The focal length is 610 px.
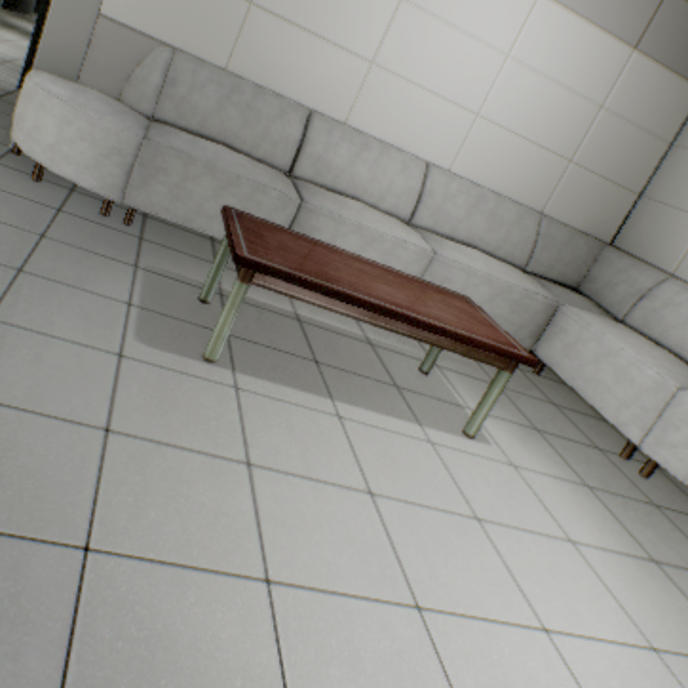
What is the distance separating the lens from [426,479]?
2679 millimetres

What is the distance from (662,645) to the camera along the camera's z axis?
2423 mm

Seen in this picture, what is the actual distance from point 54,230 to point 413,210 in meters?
2.75

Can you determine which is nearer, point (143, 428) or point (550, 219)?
point (143, 428)

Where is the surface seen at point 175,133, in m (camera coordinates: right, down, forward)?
(-1.11, -1.39, 3.81)

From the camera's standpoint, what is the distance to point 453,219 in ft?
16.3

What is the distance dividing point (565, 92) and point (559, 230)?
1167 mm

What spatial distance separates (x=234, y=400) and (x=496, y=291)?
273 centimetres

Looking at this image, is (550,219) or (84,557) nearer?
(84,557)

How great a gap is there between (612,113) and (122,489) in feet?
16.6

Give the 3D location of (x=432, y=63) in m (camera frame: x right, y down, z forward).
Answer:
(0.68, -2.19, 4.58)

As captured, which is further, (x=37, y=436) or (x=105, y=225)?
(x=105, y=225)

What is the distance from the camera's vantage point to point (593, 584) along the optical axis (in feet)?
8.44

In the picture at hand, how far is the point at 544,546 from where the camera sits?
8.71 feet

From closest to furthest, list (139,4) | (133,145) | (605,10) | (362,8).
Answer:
1. (133,145)
2. (139,4)
3. (362,8)
4. (605,10)

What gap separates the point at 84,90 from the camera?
12.1 feet

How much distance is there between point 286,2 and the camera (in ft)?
13.5

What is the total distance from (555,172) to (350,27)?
220cm

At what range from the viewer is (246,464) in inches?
85.6

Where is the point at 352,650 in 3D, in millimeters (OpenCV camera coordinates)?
(15, 793, 1700)

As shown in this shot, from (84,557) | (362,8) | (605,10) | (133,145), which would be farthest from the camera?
(605,10)

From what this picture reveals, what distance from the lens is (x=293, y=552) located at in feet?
6.27

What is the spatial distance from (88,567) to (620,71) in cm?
534
